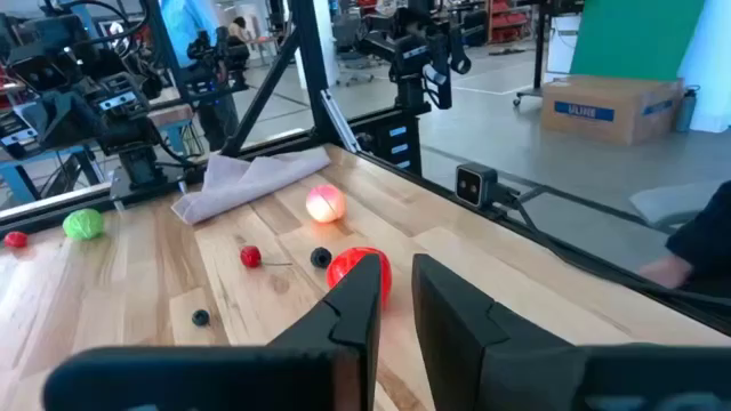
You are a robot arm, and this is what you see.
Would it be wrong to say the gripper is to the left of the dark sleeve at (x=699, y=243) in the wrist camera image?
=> no
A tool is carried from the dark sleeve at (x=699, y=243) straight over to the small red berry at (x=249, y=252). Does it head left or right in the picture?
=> left
